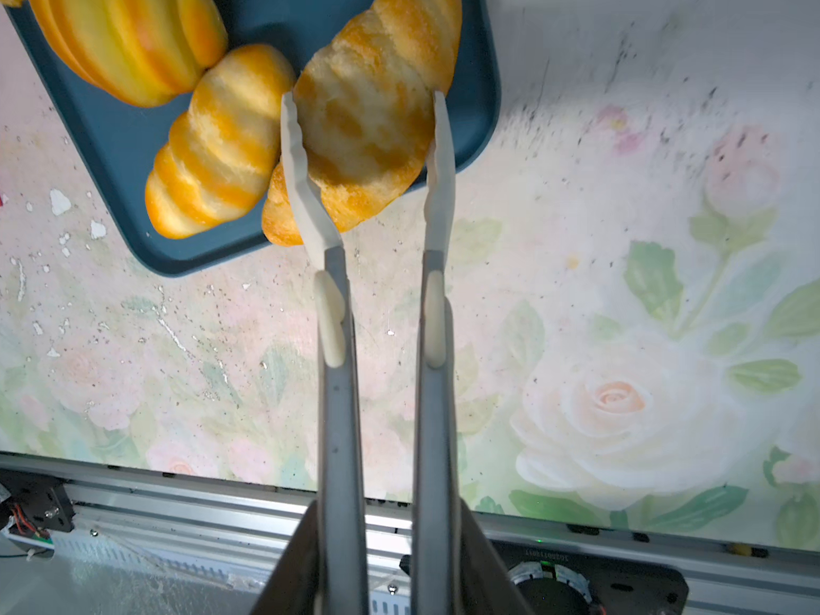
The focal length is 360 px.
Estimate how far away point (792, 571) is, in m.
0.255
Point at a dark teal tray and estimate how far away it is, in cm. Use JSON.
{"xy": [290, 16], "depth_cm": 20.2}
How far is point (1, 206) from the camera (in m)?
0.293
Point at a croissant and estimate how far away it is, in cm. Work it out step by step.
Pixel: (216, 159)
Opposite edges: (177, 238), (274, 49)
Span in the image = √((274 − 177)² + (238 − 49)²) = 212 px
Physical span ≈ 11.8 cm
Distance = focal length × physical span ÷ span in the image = 360 × 11.8 ÷ 212 = 20.0 cm
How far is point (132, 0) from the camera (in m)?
0.161
